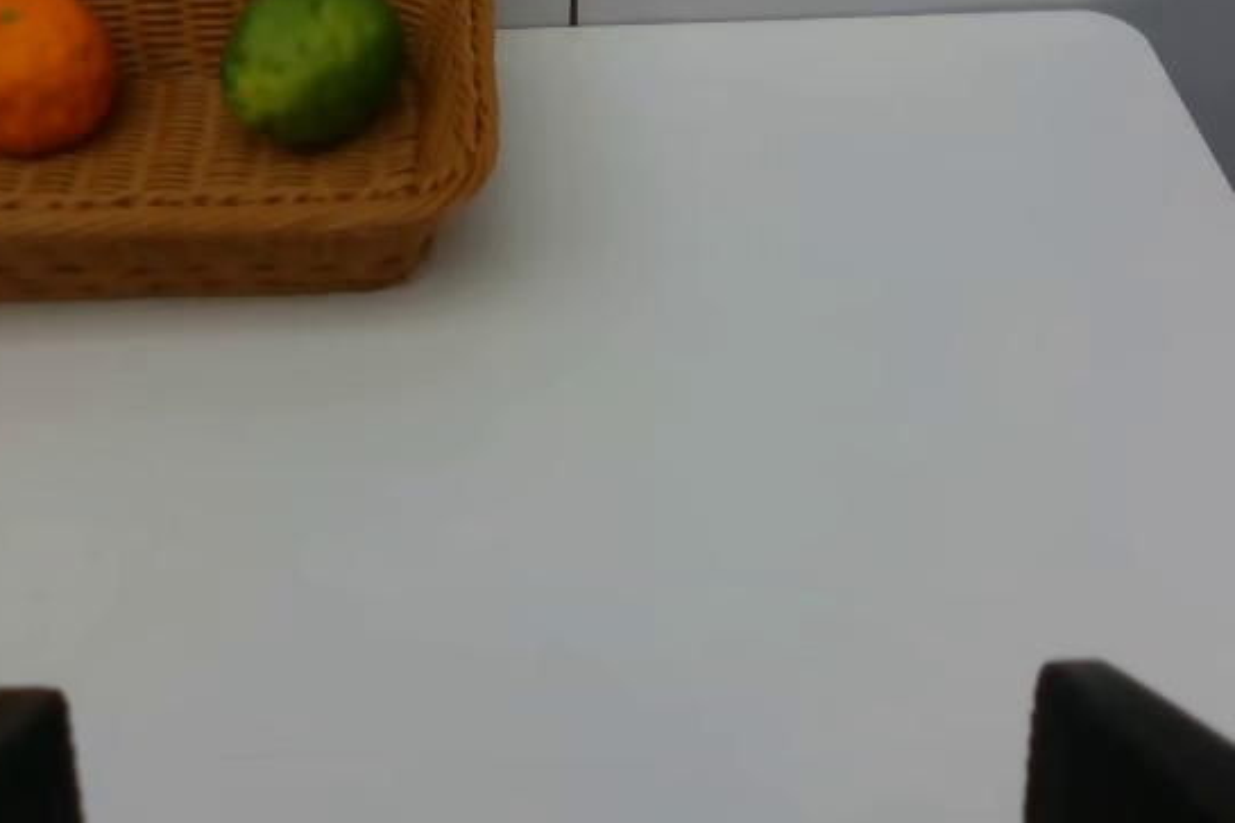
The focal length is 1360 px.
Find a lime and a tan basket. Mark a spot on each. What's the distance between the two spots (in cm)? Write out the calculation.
Lime: at (316, 46), depth ≈ 55.9 cm
Tan basket: at (175, 205), depth ≈ 49.2 cm
Gap across the image ≈ 8.5 cm
Depth gap = 55.9 − 49.2 = 6.7 cm
Distance = √(gap across the image² + depth gap²) = √(8.5² + 6.7²) = 10.8 cm
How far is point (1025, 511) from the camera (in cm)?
47.2
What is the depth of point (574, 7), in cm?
68.5
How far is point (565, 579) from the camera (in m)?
0.45
